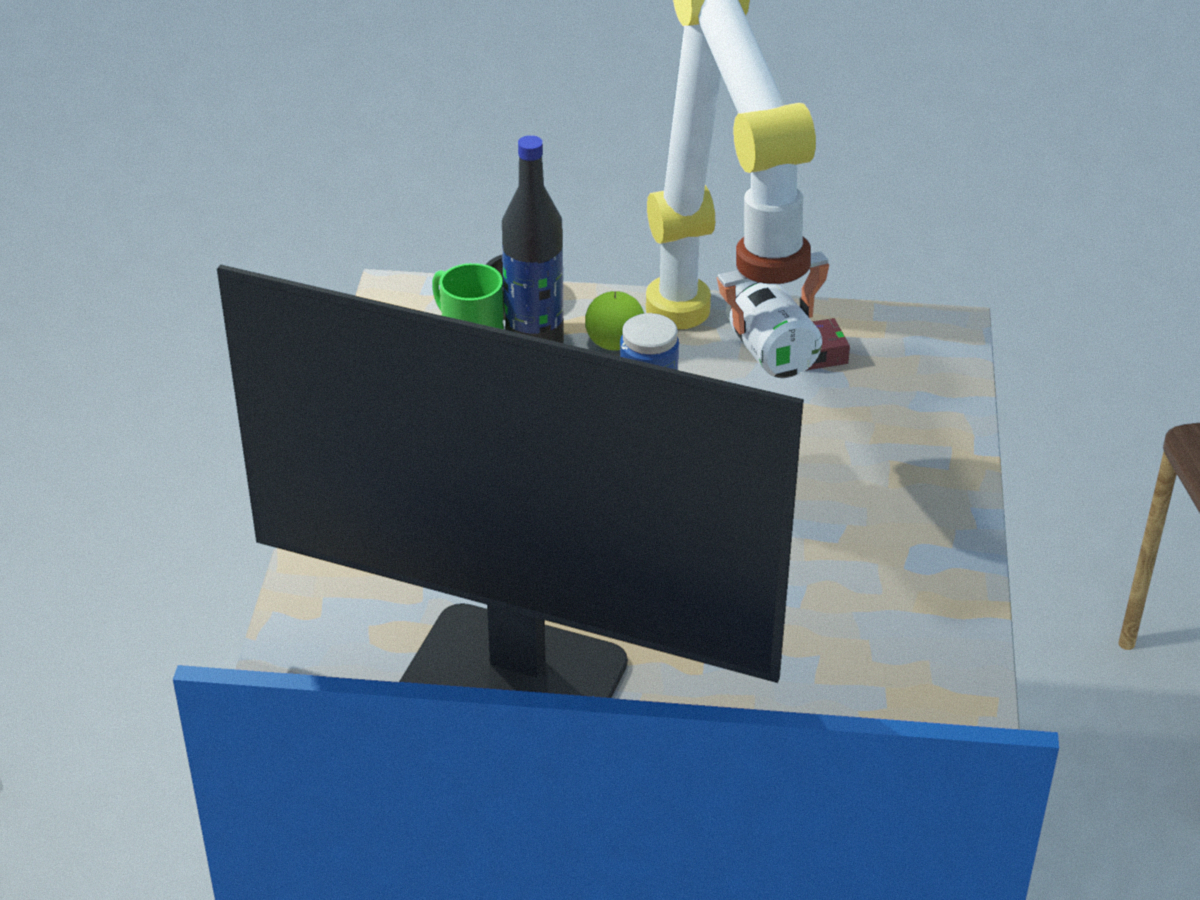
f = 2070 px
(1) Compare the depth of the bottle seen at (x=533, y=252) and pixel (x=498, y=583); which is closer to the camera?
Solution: pixel (x=498, y=583)
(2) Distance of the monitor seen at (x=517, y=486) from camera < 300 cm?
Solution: yes
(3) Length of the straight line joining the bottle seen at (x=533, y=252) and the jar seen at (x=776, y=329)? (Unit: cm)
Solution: ~38 cm
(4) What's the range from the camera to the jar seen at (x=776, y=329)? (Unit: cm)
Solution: ~232 cm
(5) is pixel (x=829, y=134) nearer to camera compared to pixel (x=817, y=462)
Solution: no
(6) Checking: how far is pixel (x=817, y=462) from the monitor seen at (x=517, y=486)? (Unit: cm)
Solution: ~58 cm
